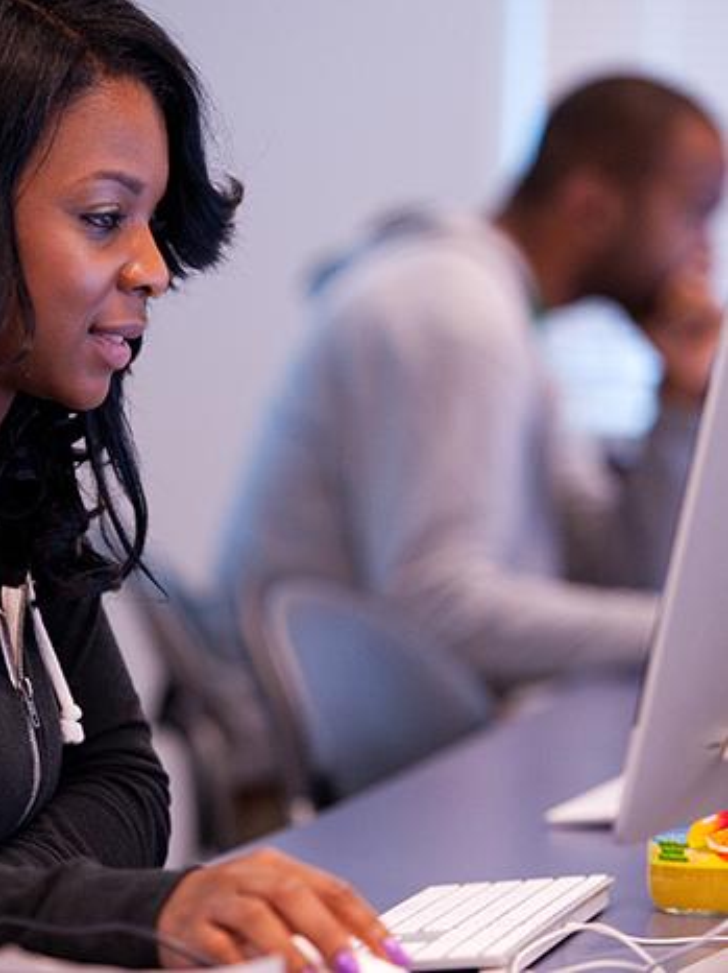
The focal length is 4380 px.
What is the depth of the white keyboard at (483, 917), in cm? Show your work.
Edges: (382, 919), (608, 903)
Real size ≈ 12.7 cm
Size in pixels = √((608 − 382)² + (919 − 903)²) = 227 px
Distance = focal length × real size / size in pixels = 4380 × 12.7 / 227 = 245.0 cm
